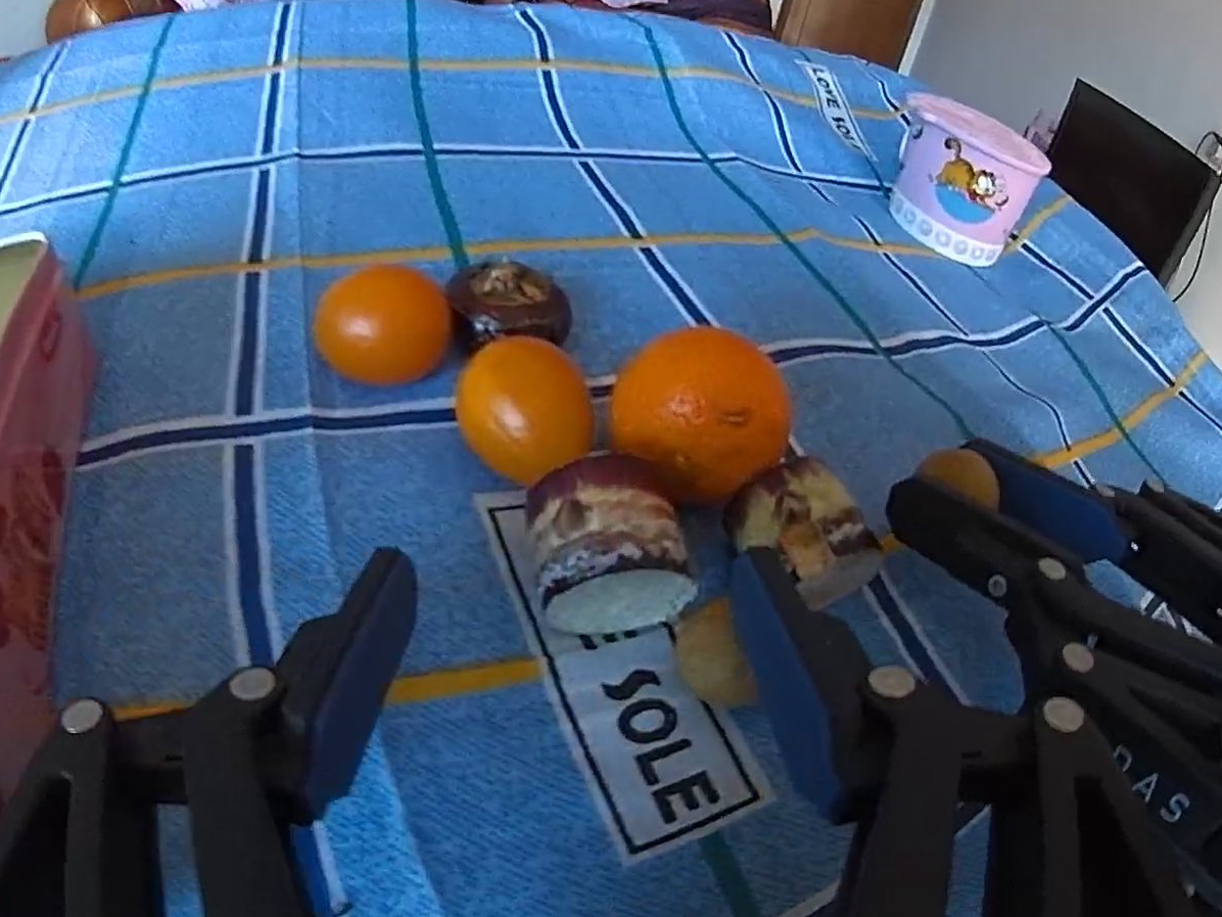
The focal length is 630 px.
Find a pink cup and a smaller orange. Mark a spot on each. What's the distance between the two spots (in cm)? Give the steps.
Pink cup: at (969, 174), depth ≈ 29.6 cm
Smaller orange: at (384, 317), depth ≈ 16.4 cm
Difference across the image ≈ 30.4 cm
Depth difference = 29.6 - 16.4 = 13.2 cm
Total distance = sqrt(difference across the image^2 + depth difference^2) = sqrt(30.4^2 + 13.2^2) = 33.1 cm
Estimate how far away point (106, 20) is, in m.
1.359
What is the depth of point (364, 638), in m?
0.084
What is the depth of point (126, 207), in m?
0.215
